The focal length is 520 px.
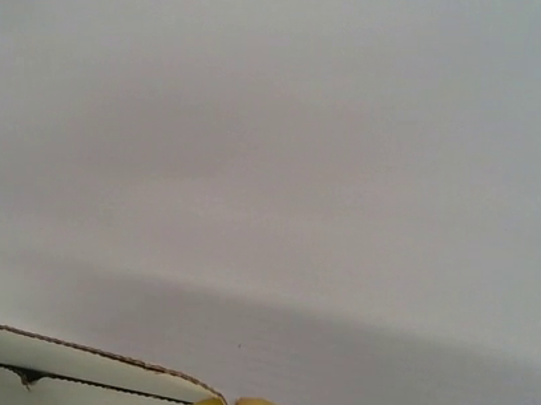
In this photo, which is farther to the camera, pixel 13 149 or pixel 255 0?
pixel 255 0

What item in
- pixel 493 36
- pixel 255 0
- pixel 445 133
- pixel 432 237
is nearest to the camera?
pixel 432 237

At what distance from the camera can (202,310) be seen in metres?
0.257

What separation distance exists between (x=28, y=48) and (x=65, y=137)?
0.608 feet

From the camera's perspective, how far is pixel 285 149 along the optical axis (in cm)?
32.4

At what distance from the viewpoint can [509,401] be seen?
200 millimetres

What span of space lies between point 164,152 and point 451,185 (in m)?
0.182

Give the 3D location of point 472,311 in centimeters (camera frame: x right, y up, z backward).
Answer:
(8.6, -4.7, -22.7)

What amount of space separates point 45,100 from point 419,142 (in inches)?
12.25

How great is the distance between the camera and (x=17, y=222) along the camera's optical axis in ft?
1.097

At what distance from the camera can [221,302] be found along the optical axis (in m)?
0.258

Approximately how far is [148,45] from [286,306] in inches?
11.81

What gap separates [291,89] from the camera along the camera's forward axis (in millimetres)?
362

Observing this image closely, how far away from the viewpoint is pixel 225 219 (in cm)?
29.5

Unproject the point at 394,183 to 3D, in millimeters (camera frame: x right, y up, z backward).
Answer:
(66, 10, -285)

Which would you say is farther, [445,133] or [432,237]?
[445,133]

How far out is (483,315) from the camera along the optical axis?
22.5 cm

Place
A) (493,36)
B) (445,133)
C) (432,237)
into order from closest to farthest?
1. (432,237)
2. (445,133)
3. (493,36)

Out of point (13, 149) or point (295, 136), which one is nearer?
point (295, 136)

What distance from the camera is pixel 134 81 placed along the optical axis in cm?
41.9

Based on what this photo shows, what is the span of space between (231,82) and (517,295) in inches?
9.55

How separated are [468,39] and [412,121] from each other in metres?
0.085

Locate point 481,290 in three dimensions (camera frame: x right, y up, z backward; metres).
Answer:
(0.092, -0.039, -0.233)
